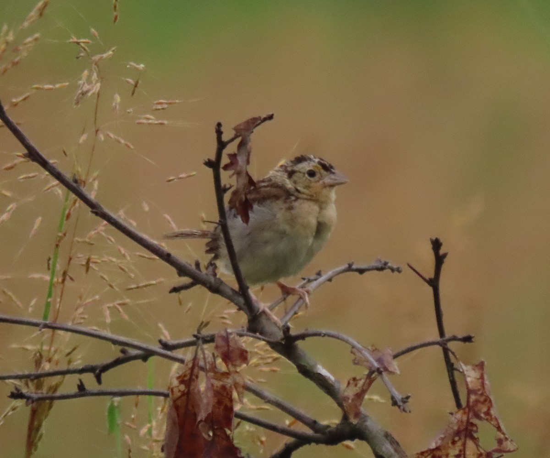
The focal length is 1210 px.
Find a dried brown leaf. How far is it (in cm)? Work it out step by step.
Location: (200, 414)
Endpoints: (197, 351), (198, 457)
Size in pixels = sqrt((198 - 197)^2 + (457 - 351)^2) = 106 px
Real size ≈ 5.5 cm
Distance from the camera = focal length * real size / size in pixels = 1210 * 5.5 / 106 = 62.8 cm
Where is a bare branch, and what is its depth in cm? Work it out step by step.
Location: (167, 395)
Endpoints: (10, 392), (325, 436)
Size in pixels = sqrt((325 - 10)^2 + (436 - 392)^2) = 318 px
Real size ≈ 18.1 cm
Distance from the camera = focal length * real size / size in pixels = 1210 * 18.1 / 318 = 68.9 cm
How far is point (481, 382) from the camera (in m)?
0.632
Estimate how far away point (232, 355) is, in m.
0.615
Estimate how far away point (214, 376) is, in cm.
61.6
